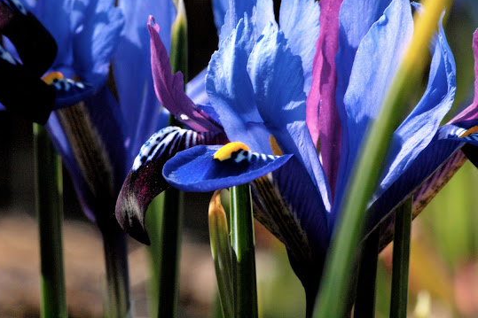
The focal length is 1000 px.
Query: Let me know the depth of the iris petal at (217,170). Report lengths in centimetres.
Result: Depth: 16.0 centimetres.
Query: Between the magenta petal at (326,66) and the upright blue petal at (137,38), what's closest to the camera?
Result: The magenta petal, it seems.
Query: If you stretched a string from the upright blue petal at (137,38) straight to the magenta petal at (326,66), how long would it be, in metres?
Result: The distance is about 0.052 metres.
